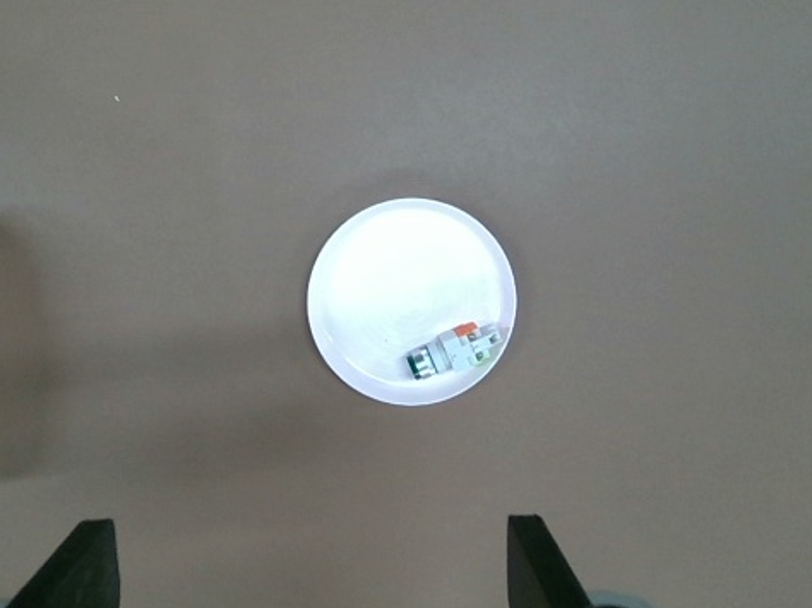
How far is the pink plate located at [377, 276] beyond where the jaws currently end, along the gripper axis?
17 inches
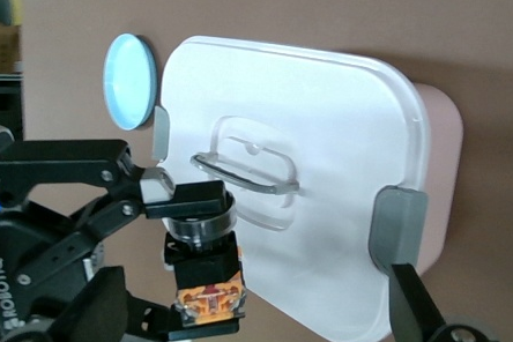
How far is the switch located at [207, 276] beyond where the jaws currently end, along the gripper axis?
2 inches
